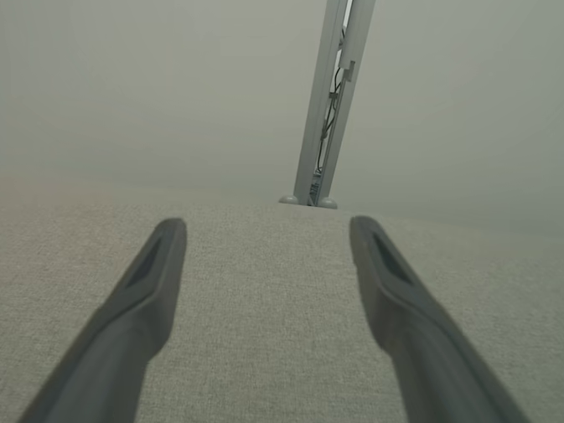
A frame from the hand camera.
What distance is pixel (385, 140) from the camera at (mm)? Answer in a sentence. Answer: Pixel (385, 140) sits 728 millimeters from the camera.
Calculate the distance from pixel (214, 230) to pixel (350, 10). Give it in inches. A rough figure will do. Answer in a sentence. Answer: Pixel (214, 230) and pixel (350, 10) sit about 18 inches from each other.
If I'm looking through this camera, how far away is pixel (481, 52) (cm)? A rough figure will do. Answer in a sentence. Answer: Seen from the camera, pixel (481, 52) lies at a depth of 65 centimeters.
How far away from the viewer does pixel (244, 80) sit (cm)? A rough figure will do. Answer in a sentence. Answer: Seen from the camera, pixel (244, 80) lies at a depth of 67 centimeters.
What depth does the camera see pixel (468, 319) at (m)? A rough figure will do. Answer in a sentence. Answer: The depth of pixel (468, 319) is 0.32 meters.
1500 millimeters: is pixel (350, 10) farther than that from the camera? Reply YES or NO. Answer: NO
